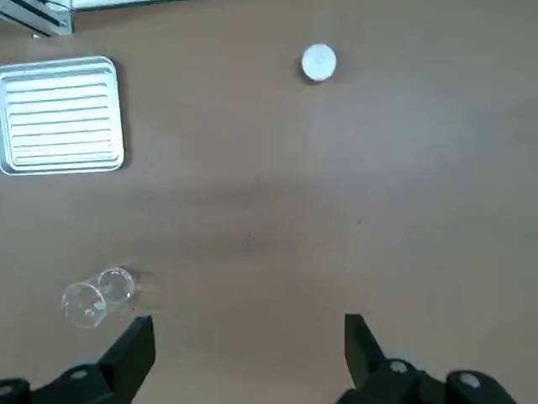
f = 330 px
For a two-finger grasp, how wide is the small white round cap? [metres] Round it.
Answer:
0.05 metres
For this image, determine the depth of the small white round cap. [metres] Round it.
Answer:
0.49 metres
